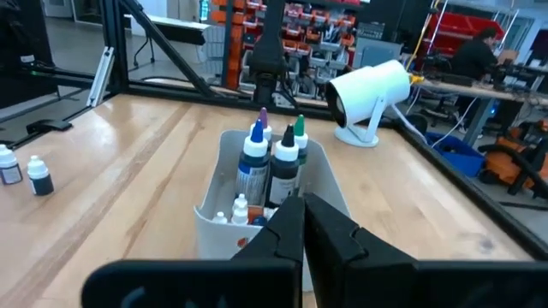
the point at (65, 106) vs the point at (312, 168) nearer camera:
The point at (312, 168).
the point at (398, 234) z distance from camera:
36.6 centimetres.
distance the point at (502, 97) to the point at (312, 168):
280.8 centimetres.
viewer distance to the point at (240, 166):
33.2 centimetres.
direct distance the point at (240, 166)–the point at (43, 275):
20.7 centimetres.
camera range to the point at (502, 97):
237.9 centimetres.
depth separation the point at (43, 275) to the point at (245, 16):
203.5 centimetres.
